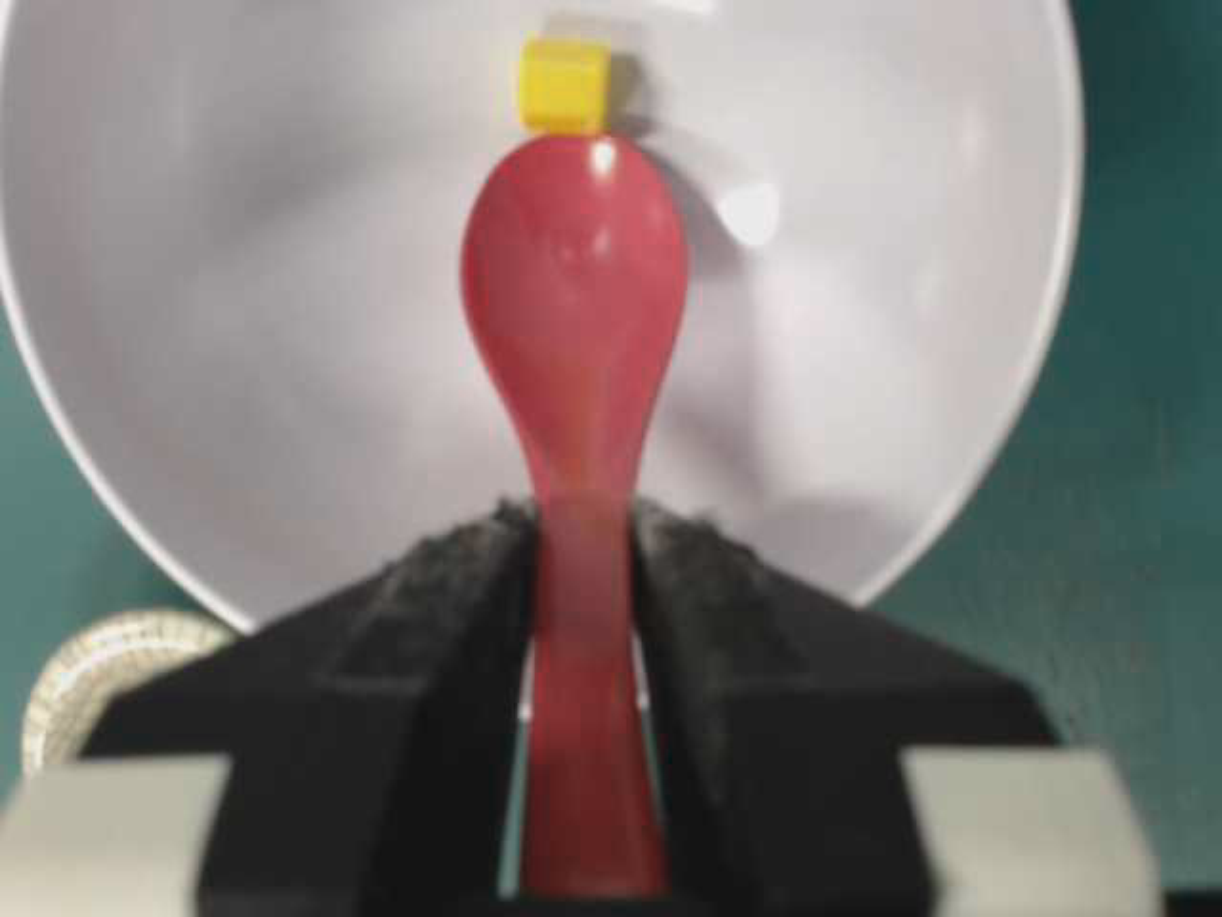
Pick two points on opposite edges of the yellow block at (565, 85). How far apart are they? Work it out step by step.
Actual span ≈ 1.6 cm
Edge pixels: (520, 85), (610, 85)
Apparent span = 610 − 520 = 90 px
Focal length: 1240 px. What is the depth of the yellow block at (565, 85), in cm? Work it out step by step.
Distance from the camera = focal length × actual span / apparent span = 1240 × 1.6 / 90 = 22.0 cm
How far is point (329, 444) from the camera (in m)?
0.23
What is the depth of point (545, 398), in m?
0.18
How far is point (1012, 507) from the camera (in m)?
0.26
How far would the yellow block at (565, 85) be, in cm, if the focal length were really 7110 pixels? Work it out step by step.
Distance from the camera = focal length × actual span / apparent span = 7110 × 1.6 / 90 = 126.4 cm
